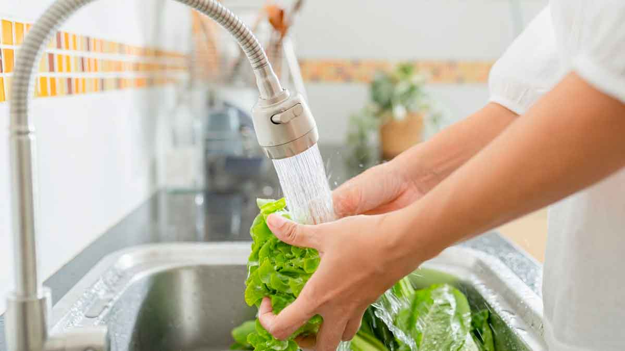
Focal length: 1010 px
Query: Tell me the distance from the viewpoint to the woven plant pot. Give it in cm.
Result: About 196.2cm
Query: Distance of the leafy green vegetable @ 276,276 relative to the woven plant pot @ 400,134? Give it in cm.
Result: About 107.4cm
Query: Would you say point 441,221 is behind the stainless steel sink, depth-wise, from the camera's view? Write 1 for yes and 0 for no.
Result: 0
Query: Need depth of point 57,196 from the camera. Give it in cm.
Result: About 110.8cm
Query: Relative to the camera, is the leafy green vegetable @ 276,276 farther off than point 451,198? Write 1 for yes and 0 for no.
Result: 1
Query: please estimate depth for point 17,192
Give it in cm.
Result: About 79.5cm
